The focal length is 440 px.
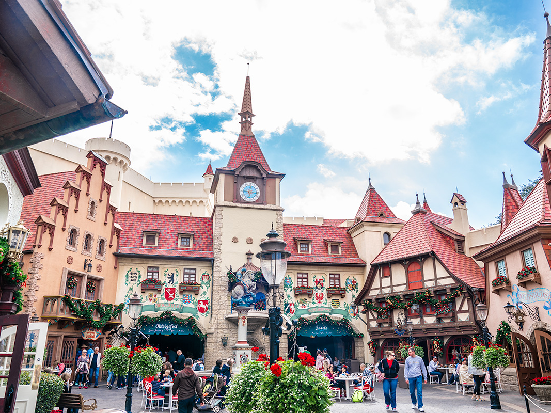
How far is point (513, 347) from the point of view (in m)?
17.7

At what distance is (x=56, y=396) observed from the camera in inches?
409

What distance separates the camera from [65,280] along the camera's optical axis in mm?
21849

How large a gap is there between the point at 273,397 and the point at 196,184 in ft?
146

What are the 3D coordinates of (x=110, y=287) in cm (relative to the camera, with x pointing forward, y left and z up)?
(2581, 961, -475)

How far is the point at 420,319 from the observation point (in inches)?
986

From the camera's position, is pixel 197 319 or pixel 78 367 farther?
pixel 197 319

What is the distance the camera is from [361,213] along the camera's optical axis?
3299 centimetres

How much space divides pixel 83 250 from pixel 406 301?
18.3m

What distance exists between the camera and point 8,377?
7459mm

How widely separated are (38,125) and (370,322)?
85.2 ft

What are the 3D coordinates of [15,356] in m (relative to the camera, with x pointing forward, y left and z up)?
(7.66, 4.49, -2.60)

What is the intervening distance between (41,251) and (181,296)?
896cm

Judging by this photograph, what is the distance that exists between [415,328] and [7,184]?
21314mm

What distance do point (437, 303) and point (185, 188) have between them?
33.0 metres

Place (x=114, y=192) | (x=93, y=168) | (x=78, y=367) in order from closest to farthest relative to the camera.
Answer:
(x=78, y=367)
(x=93, y=168)
(x=114, y=192)

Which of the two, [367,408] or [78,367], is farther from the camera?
[78,367]

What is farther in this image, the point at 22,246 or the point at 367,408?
the point at 367,408

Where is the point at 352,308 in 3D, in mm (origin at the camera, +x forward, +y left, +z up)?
(29077, -5113, -6763)

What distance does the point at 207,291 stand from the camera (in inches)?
1094

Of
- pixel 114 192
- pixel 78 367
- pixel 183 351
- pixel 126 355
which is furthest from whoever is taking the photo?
pixel 114 192

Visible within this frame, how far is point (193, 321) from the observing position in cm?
2636

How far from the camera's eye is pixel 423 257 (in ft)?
84.1
